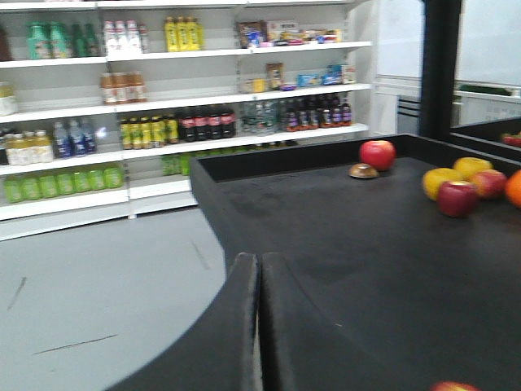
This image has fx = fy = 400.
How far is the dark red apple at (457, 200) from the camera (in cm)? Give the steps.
True span ≈ 7.4 cm
Opposite edges: (457, 181), (457, 217)
Apparent span = 217 − 181 = 36 px
Distance from the camera = focal length × true span ÷ apparent span = 400 × 7.4 ÷ 36 = 82.2 cm
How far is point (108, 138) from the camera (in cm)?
283.1
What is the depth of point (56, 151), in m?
2.543
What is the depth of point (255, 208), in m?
0.934
